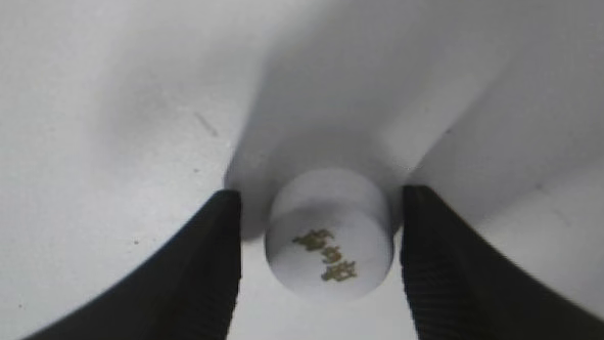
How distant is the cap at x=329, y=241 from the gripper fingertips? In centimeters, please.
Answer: 1.9
